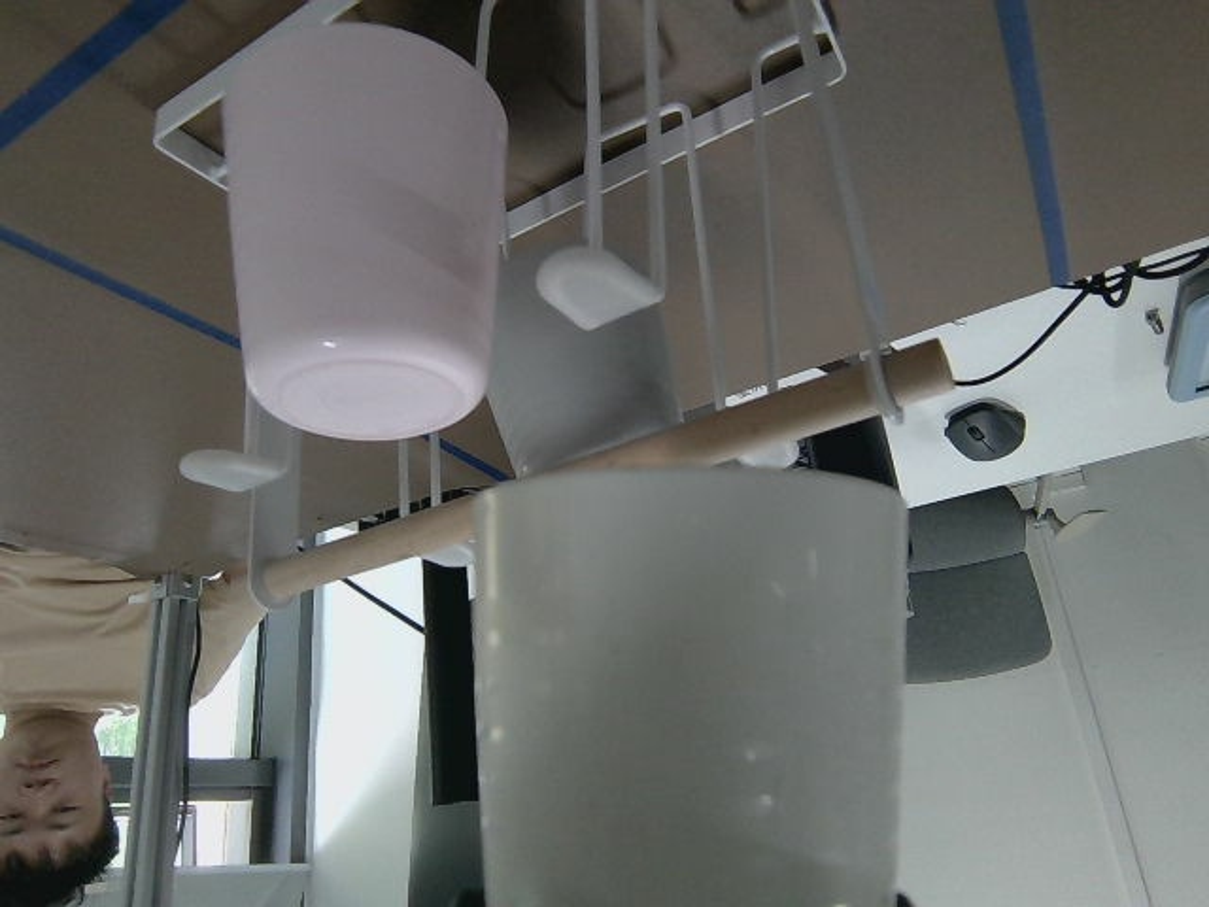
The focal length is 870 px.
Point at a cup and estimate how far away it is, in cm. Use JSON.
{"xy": [690, 628], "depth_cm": 10.9}
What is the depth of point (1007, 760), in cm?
216.1
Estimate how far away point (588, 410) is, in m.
0.276
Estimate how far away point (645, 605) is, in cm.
11.0
